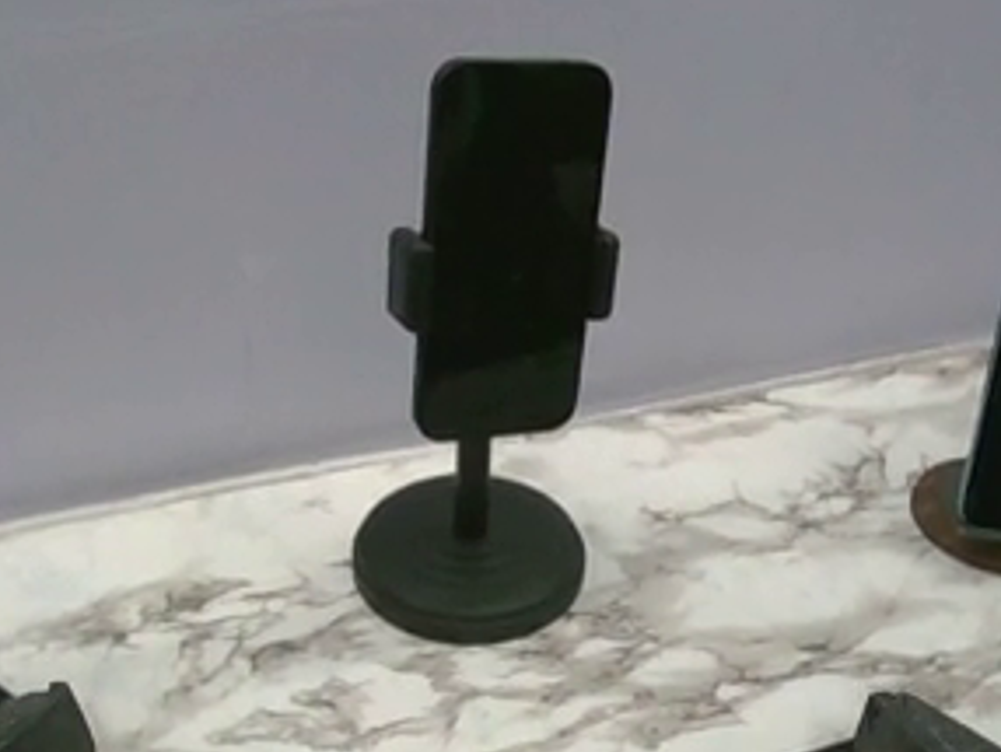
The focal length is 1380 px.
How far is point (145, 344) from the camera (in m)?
0.663
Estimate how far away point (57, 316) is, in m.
0.637
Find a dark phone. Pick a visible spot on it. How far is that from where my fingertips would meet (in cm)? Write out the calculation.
Where the fingertips would meet: at (468, 732), depth ≈ 14.9 cm
Dark phone: at (523, 124), depth ≈ 49.8 cm
Forward = object depth - fingertip depth = 49.8 - 14.9 = 34.9 cm
Right of the fingertips ≈ 0.5 cm
Down from the fingertips ≈ -17.7 cm
Straight-line distance = √(forward² + right² + down²) = √(34.9² + 0.5² + (-17.7)²) = 39.1 cm
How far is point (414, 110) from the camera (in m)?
0.638
